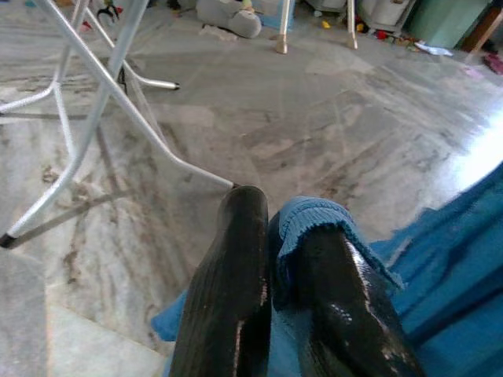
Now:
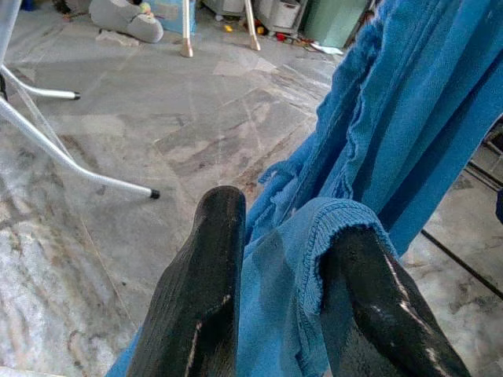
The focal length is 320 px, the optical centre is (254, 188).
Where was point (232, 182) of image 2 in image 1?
[312, 186]
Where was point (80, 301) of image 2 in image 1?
[159, 279]
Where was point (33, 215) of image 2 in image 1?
[129, 193]
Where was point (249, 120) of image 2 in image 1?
[337, 122]
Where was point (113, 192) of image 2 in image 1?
[198, 181]
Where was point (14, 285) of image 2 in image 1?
[109, 253]
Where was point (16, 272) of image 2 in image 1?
[111, 242]
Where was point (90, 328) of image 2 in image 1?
[165, 305]
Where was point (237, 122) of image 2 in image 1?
[325, 124]
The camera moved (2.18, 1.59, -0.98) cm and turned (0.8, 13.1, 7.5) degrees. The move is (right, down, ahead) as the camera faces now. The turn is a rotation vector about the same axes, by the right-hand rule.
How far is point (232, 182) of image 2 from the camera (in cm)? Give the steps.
Same point in image 1: (312, 186)
Lens distortion: small
Corrected for the turn = (312, 186) rotated by (-0.8, -13.1, -7.5) degrees = (238, 188)
Parallax in x = 238 - 232 = 6 px, too small to triangulate
Depth by eye ≈ 111.4 cm
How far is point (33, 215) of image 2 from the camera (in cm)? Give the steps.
Same point in image 1: (129, 193)
Lens distortion: small
Corrected for the turn = (129, 193) rotated by (-0.8, -13.1, -7.5) degrees = (37, 222)
Parallax in y = 222 - 215 = 7 px, too small to triangulate
Depth by eye ≈ 82.9 cm
